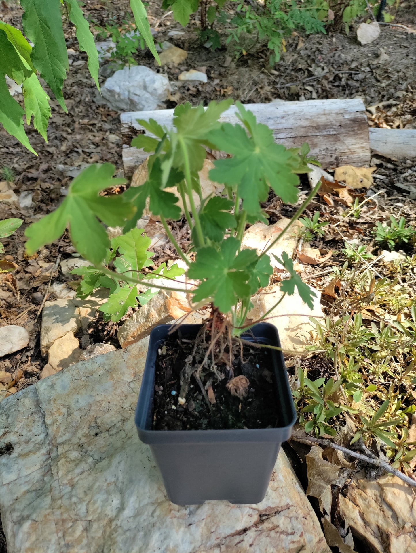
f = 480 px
1. Find the real distance, not the image one, between the black plastic pot seen at column 215, row 449 and the geranium plant seen at column 205, row 222. (Unit: cm)
14.4
2. Can you estimate how wide the geranium plant actually is? (Unit: cm)
16.0
3. Width of the black plastic pot seen at column 215, row 449 please. (Unit: cm)
9.9
4. For the black plastic pot seen at column 215, row 449 and the palmate leaf seen at column 255, row 162, which is farther from the camera?
black plastic pot
